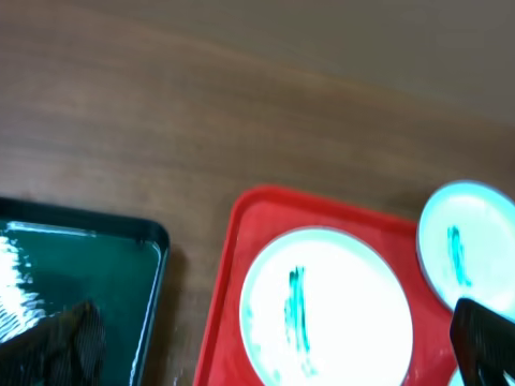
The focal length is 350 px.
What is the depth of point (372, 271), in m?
0.395
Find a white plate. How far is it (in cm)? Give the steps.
Location: (353, 315)
Edges: (239, 306), (408, 306)
Apparent span = 408 − 239 = 169 px
Actual span ≈ 18.3 cm
Depth = focal length × actual span / apparent span = 350 × 18.3 / 169 = 37.9 cm
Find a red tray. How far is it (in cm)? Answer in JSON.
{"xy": [274, 209], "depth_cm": 42.0}
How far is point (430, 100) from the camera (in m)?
0.605
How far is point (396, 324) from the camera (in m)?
0.374
